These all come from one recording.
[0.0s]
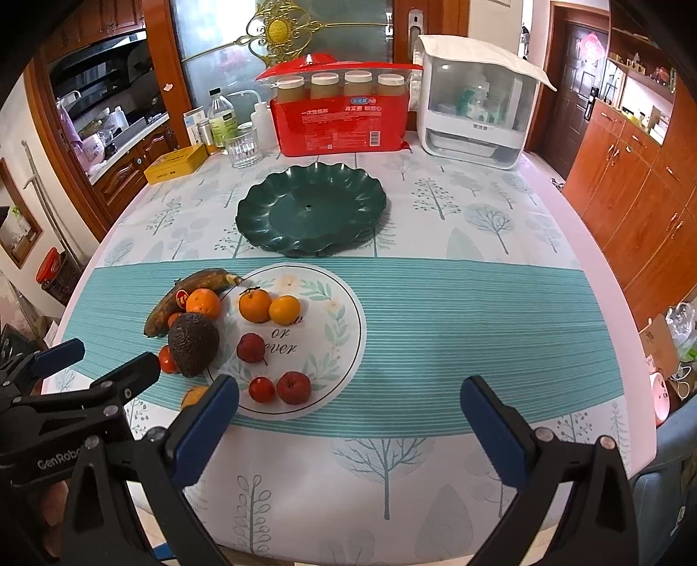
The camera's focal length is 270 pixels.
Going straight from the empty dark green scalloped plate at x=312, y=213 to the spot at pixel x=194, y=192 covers 32.6 centimeters.
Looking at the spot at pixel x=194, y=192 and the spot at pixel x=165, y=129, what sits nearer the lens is the spot at pixel x=194, y=192.
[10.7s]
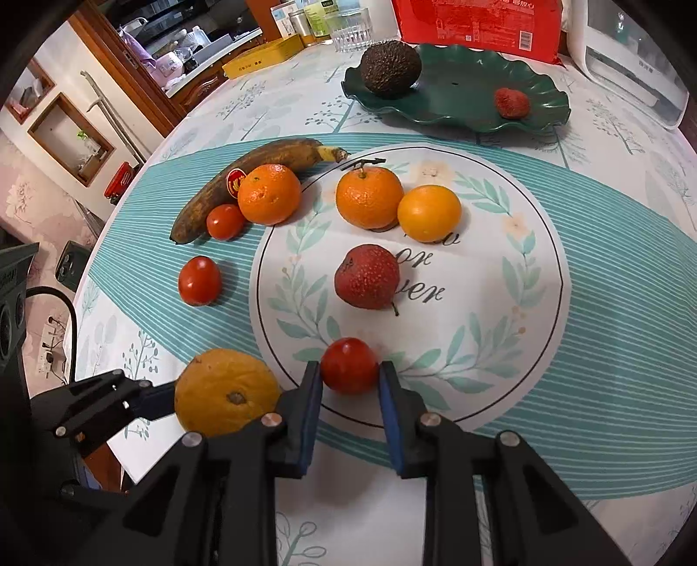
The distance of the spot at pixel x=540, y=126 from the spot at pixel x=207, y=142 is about 39.5 centimeters.
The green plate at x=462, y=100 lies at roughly 18.6 centimeters from the camera.
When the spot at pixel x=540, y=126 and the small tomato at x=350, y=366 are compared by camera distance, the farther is the spot at pixel x=540, y=126.
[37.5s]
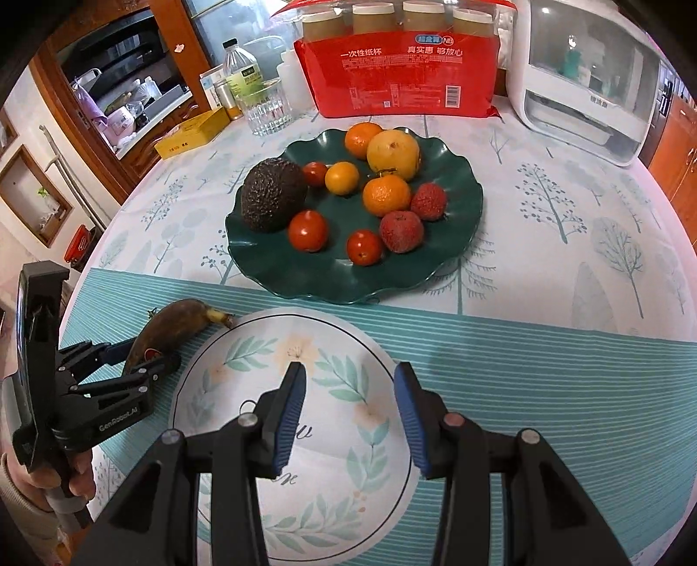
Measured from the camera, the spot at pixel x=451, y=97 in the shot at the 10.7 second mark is 19.1 centimeters away.
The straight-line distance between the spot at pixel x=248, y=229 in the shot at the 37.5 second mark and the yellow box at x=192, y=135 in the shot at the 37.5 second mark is 40.8 centimeters.
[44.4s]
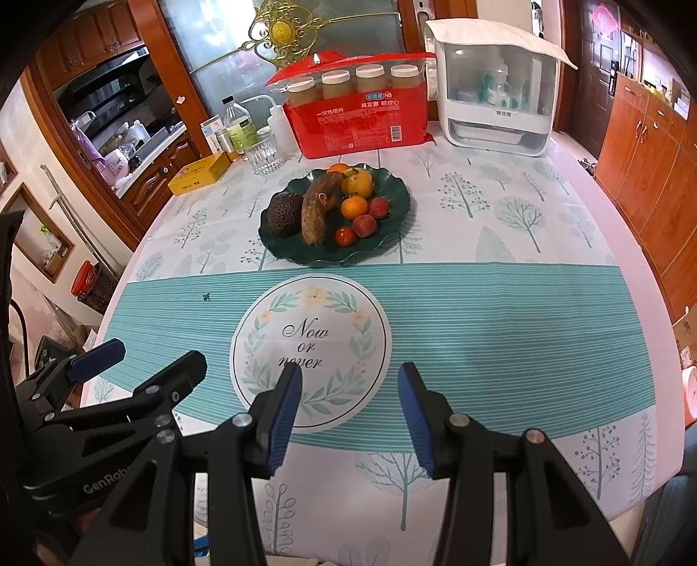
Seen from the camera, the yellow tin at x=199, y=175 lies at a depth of 58.4 centimeters.
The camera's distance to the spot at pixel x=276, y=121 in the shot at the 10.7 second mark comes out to 25.3 centimeters.
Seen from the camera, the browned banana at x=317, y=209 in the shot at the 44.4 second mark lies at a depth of 33.8 centimeters.
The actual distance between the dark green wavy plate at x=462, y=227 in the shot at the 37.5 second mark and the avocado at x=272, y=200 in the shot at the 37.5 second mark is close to 15.8 centimeters.
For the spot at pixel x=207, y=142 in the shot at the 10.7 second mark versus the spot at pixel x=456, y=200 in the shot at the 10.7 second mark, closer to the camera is the spot at pixel x=456, y=200 in the shot at the 10.7 second mark.
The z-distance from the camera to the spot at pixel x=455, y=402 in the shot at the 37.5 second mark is 15.4 centimeters.
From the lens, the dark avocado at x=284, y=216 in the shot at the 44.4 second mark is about 37.2 centimeters away.
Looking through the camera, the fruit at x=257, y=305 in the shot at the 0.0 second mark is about 28.8 centimeters away.
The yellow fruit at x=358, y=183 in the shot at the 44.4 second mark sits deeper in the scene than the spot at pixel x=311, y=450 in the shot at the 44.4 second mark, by 14.6 centimeters.
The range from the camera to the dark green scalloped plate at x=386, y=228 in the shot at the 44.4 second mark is 36.7 centimeters.
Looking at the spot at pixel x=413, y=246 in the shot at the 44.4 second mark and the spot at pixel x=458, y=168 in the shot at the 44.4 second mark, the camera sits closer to the spot at pixel x=413, y=246 in the shot at the 44.4 second mark.
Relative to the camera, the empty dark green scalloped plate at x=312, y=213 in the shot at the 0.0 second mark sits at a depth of 40.6 centimeters.
